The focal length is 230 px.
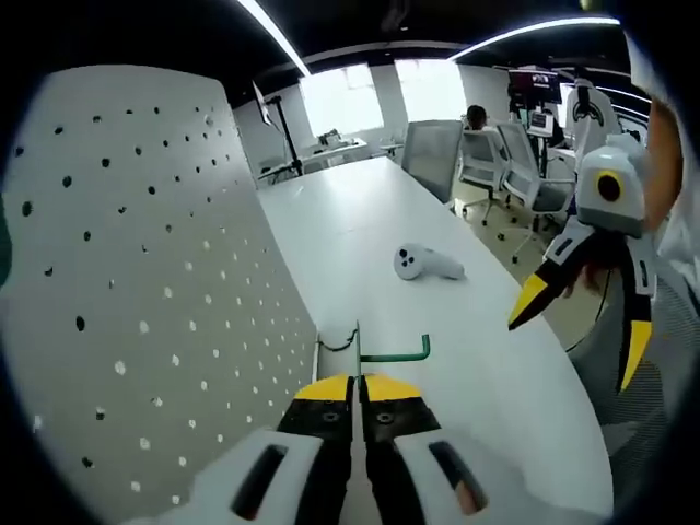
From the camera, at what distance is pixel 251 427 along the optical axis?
0.417ft

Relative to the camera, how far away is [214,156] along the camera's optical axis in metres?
0.151

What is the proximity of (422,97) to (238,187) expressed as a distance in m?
6.016

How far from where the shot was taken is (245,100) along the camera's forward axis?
362.1 cm

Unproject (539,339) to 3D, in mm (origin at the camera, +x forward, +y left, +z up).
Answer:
(238, -265, -103)

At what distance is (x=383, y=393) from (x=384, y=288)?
13.23 inches

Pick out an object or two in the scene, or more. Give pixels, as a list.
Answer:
- hook [394, 358]

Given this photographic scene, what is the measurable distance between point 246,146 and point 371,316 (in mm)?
5162

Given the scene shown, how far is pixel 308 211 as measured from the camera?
874 millimetres

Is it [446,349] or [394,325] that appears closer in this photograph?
[446,349]

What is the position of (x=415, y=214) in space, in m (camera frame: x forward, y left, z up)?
(0.637, -0.177, 0.150)

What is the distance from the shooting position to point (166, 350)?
82 mm

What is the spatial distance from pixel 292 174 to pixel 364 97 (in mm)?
3908

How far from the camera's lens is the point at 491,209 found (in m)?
2.135

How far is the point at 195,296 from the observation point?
0.115 m

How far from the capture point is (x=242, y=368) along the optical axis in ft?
0.474

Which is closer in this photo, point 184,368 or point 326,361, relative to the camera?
point 184,368

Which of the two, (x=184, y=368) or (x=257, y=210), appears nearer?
(x=184, y=368)
